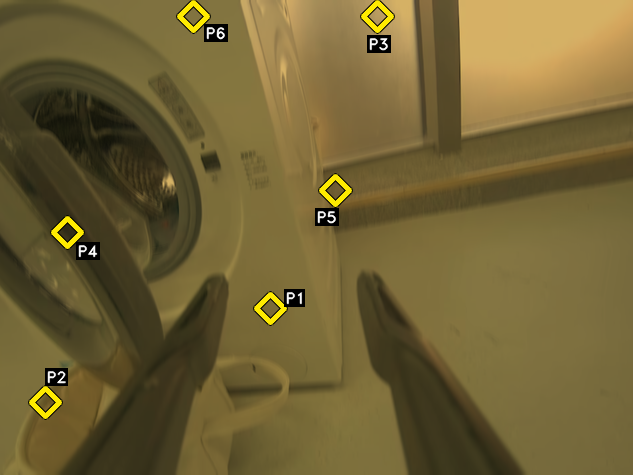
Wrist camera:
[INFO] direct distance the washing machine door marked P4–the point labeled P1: 359 mm
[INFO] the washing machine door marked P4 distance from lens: 226 mm
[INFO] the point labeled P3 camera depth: 1134 mm
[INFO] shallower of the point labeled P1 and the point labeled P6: the point labeled P6
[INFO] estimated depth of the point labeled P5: 1235 mm
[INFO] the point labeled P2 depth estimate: 501 mm
